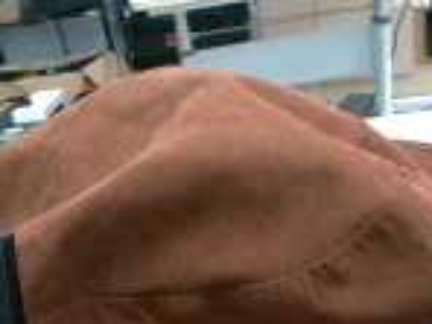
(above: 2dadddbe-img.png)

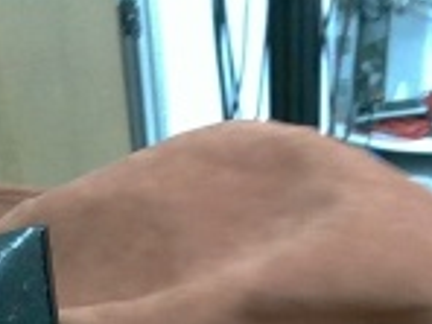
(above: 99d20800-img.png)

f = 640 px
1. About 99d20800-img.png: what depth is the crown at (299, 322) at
around 13.8 centimeters
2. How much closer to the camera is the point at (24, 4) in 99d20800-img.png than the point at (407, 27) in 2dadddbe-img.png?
94.2 centimeters
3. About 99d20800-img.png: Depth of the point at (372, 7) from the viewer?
around 293.0 centimeters
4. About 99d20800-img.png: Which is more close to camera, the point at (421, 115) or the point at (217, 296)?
the point at (217, 296)
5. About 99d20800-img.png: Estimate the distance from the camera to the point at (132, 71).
around 189.9 centimeters
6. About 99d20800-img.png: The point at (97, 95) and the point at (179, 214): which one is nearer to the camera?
the point at (179, 214)
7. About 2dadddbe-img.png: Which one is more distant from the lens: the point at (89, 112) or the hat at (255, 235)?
the point at (89, 112)
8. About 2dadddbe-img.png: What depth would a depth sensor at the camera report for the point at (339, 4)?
around 242.8 centimeters
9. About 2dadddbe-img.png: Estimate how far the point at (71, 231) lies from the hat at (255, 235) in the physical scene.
around 4.5 centimeters
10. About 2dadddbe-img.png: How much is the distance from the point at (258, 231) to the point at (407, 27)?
around 265.2 centimeters
